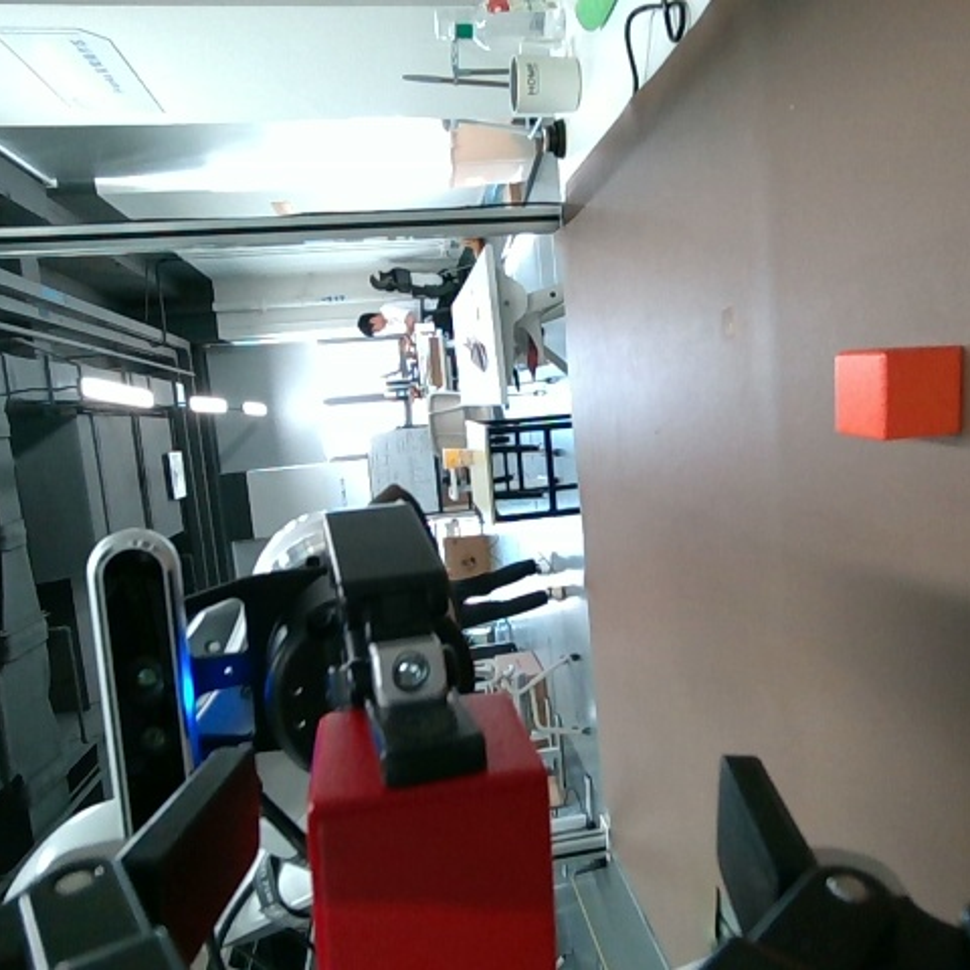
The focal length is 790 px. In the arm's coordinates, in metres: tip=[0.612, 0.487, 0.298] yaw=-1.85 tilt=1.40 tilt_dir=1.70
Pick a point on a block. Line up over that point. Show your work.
Block: pixel (433, 869)
Going straight down, the gripper lands at: (495, 772)
Error right in the picture ≈ 0.016 m (measured in the arm's xy plane; from this camera angle, the point appears left of the landing spot)
Error up in the picture ≈ -0.007 m
Picture right, in the arm's axes = (cos(yaw), sin(yaw)) = (cos(-1.85), sin(-1.85)) = (-0.276, -0.961)
Picture up, in the arm's axes = (-sin(yaw), cos(yaw)) = (0.961, -0.276)
Move = error right · picture right + error up · picture up = 0.016 · (-0.276, -0.961) + (-0.007) · (0.961, -0.276) = (-0.011, -0.013) m
Goal = tip + move = (0.612, 0.487) + (-0.011, -0.013) = (0.601, 0.474) m
Distance to move = √((-0.011)² + (-0.013)²) = 0.017 m
Lined up before moving (within 0.02 m)? 0.017 < 0.02, so yes
